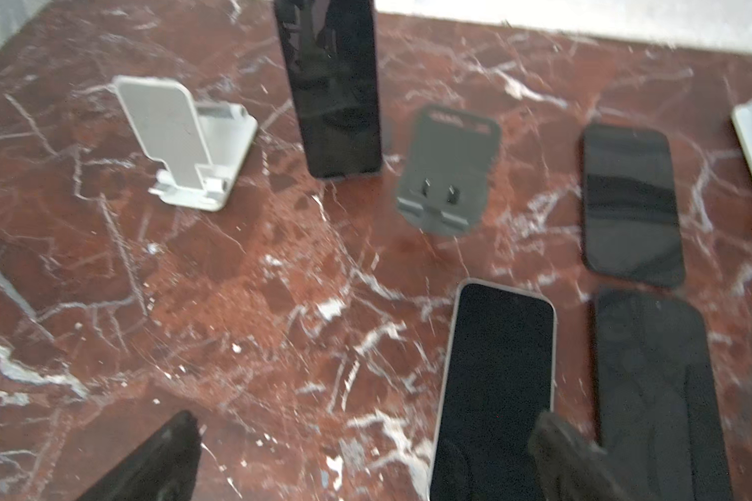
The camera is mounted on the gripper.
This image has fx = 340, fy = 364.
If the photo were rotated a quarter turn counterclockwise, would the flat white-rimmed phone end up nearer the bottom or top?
top
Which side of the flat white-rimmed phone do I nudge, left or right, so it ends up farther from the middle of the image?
left
